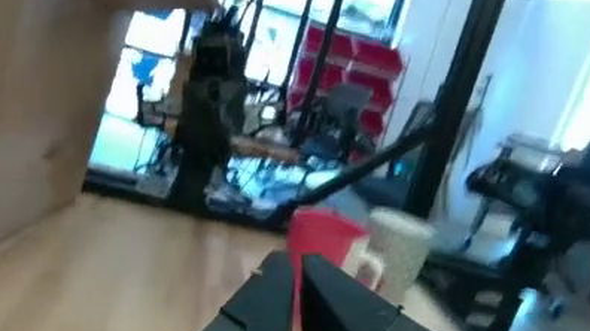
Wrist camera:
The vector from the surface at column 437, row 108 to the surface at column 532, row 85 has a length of 364cm.
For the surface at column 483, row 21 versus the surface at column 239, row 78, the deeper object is the surface at column 483, row 21.
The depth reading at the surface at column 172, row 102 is 60cm.
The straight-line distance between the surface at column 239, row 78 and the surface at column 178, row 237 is 21cm.
